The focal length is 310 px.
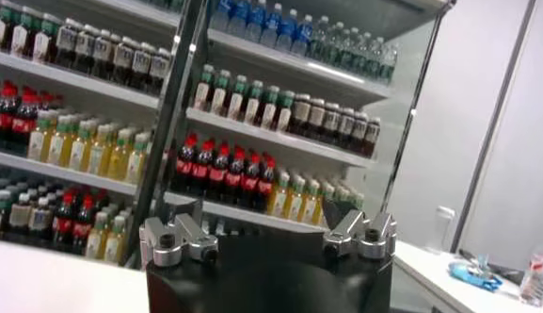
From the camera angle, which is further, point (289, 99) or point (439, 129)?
point (439, 129)

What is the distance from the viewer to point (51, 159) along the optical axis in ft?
3.83

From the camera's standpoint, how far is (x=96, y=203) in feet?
4.12

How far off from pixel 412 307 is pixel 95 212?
215.3cm

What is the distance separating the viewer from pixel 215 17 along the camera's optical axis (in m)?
1.27

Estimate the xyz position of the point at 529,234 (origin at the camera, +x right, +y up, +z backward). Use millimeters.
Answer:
(1806, -543, -2144)

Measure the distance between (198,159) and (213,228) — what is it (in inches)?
13.05

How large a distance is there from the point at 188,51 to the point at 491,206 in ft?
7.09

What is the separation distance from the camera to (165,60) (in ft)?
4.05

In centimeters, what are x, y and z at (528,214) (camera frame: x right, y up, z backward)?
(178.6, -40.2, -212.8)

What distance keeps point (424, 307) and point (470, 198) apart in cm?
84.9

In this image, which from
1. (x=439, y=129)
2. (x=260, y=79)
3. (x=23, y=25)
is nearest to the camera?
(x=23, y=25)

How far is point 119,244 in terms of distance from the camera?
1.22 meters

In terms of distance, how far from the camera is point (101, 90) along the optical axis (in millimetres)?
1167

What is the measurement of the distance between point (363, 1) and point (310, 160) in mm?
799

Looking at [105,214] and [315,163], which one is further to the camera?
[315,163]

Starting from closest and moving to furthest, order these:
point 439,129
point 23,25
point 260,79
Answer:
point 23,25 < point 260,79 < point 439,129

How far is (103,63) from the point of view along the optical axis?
1.20m

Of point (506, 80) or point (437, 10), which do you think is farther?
point (506, 80)

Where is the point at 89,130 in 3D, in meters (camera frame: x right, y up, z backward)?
(-0.713, 0.102, -1.201)

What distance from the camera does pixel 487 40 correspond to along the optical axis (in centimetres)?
197.9

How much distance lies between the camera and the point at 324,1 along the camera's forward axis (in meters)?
1.44

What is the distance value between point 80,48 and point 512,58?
8.096ft
